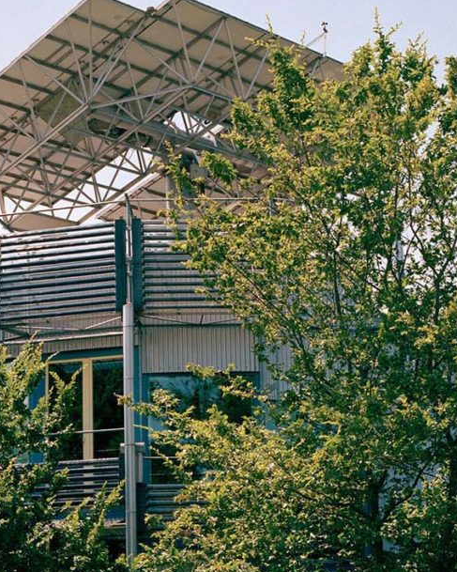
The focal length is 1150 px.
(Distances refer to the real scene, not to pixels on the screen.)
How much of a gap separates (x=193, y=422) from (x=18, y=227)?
37.8 feet

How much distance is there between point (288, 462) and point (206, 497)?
1210 millimetres

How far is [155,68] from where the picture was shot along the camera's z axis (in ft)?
74.4

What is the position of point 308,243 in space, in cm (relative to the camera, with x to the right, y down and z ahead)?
(102, -53, 1496)

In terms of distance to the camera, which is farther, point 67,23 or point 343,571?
point 67,23

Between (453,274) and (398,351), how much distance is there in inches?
52.2

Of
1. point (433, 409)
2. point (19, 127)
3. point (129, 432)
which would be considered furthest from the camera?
point (19, 127)

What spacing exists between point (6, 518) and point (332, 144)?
6.40m

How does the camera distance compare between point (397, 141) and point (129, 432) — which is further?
point (129, 432)

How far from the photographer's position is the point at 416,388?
45.0 ft

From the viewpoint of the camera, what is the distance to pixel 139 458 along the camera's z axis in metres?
18.8

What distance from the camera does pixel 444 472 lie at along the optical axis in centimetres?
1431

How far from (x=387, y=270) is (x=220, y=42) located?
9001 millimetres

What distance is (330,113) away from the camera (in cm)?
1523

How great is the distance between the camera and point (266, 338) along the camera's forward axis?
51.8 feet

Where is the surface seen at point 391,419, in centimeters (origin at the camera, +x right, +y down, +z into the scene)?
(188, 154, 1329)

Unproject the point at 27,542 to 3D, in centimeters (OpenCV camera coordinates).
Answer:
(-263, 335, 1468)

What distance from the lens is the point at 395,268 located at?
15.1 m

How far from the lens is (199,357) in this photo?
19.8 metres

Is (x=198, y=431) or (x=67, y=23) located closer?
(x=198, y=431)

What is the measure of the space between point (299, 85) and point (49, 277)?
639cm

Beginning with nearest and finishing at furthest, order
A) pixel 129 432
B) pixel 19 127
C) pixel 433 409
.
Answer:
pixel 433 409
pixel 129 432
pixel 19 127

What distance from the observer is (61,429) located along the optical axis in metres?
16.8
